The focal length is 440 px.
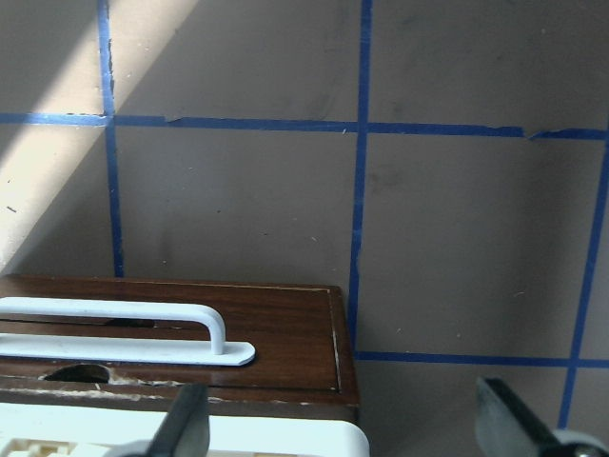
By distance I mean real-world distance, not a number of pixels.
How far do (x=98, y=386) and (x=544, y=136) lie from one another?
421mm

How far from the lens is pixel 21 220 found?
1.457ft

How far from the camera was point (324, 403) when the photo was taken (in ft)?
0.81

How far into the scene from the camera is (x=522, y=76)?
40.5 cm

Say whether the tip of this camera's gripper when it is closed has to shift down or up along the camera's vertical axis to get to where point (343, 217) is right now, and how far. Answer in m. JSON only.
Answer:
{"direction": "up", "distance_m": 0.070}

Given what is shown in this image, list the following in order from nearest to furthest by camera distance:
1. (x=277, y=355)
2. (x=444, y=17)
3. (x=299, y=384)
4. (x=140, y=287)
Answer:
(x=299, y=384)
(x=277, y=355)
(x=444, y=17)
(x=140, y=287)

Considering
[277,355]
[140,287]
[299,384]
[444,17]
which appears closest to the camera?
[299,384]

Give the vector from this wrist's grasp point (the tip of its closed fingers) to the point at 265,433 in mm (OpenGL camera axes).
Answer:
(-33, -50, -73)

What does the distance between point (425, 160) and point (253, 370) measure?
0.25m

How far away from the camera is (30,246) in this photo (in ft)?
1.48

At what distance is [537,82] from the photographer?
1.331 feet

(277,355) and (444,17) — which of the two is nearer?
(277,355)

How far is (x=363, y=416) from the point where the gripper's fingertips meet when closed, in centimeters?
35.7

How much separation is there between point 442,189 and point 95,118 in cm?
34.0

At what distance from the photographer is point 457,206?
0.43 metres

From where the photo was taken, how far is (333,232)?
440 mm

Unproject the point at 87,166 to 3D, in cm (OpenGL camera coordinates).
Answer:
(-21.4, 6.3, -43.1)

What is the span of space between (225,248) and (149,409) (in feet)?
0.70

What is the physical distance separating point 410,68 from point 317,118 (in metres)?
0.10

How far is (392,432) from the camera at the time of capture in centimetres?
48.6

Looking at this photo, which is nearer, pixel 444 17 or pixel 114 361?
pixel 114 361

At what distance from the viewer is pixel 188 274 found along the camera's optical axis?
0.45 metres

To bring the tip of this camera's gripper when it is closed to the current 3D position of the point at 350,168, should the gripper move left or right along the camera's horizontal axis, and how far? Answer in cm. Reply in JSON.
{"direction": "right", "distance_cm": 3.1}

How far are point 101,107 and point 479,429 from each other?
414 mm

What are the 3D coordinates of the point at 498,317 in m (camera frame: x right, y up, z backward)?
(0.198, -0.090, -0.454)

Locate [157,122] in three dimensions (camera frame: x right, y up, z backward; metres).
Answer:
(-0.141, 0.103, -0.421)

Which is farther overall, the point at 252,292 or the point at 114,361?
the point at 252,292
